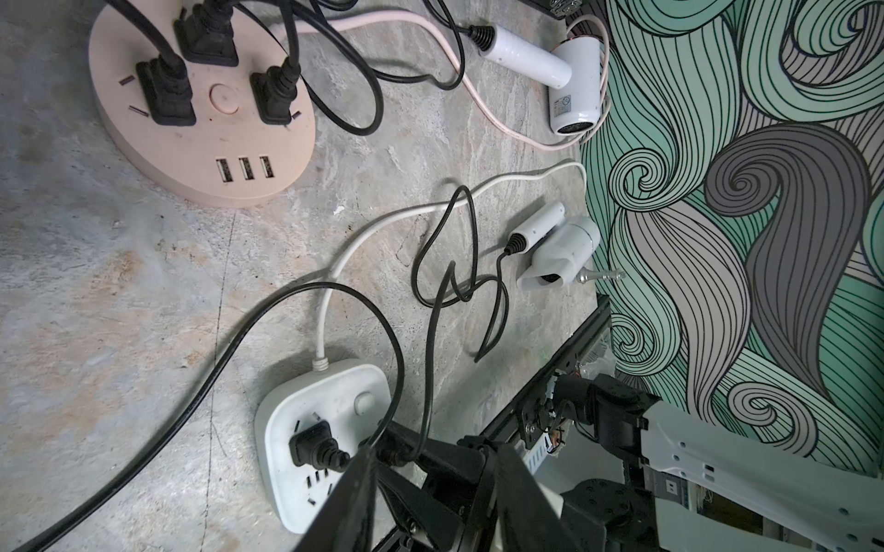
gripper line to the black plug @ [204, 31], vertical (wrist cam)	Up 4.9 inches.
the black plug @ [204, 31] lateral side relative to the gripper	Left.
remaining stroke from the jaw tips to the black plug @ [204, 31]	5.2 inches.
